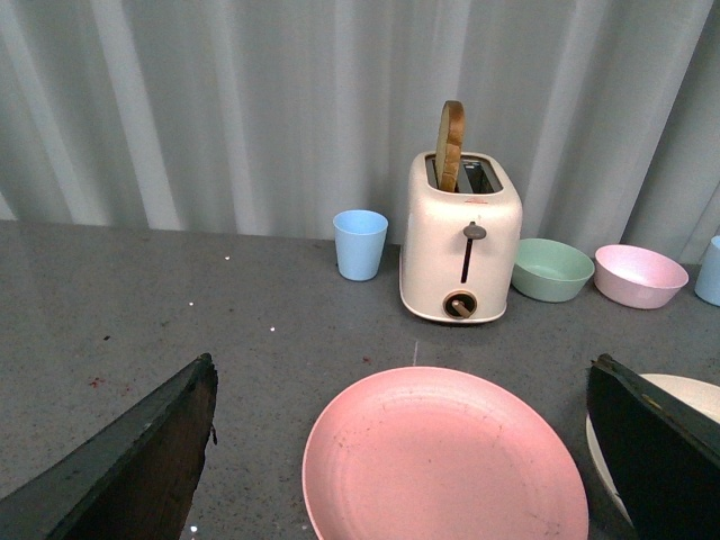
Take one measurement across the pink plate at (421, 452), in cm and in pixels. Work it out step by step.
Actual span ≈ 22.4 cm
Edges: (305, 453), (567, 453)
Span in the image = 567 − 305 = 262 px
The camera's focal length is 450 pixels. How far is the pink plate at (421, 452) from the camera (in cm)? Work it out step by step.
Distance from the camera = focal length × actual span ÷ span in the image = 450 × 22.4 ÷ 262 = 38.5 cm
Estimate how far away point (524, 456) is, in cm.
40.0
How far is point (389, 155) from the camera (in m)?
0.706
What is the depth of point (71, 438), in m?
0.411
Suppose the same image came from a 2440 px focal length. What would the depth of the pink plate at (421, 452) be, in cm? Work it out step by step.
Distance from the camera = focal length × actual span ÷ span in the image = 2440 × 22.4 ÷ 262 = 208.6 cm
